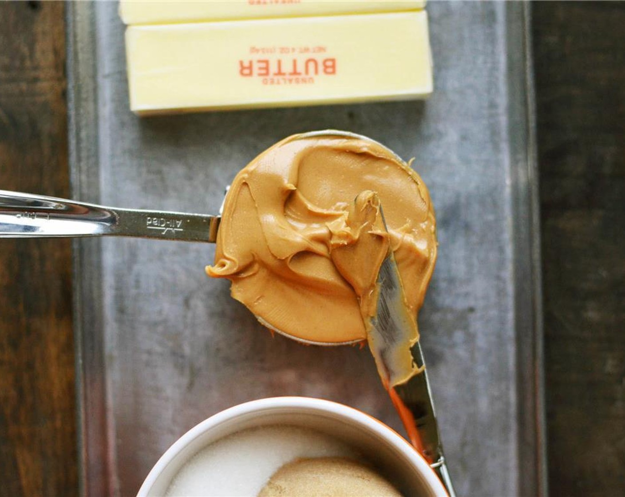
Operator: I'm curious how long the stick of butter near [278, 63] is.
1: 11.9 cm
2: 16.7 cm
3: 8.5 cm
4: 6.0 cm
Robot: 1
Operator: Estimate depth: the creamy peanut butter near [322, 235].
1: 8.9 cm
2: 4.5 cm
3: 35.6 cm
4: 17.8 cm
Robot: 3
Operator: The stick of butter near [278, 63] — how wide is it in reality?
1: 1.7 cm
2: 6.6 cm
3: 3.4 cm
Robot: 3
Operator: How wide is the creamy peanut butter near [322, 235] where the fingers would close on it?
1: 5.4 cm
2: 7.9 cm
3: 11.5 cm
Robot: 2
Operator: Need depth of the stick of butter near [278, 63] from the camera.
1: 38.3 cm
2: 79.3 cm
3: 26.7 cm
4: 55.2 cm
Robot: 1
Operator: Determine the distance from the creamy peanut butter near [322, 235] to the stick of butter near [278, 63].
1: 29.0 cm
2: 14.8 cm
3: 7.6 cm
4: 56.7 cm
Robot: 3
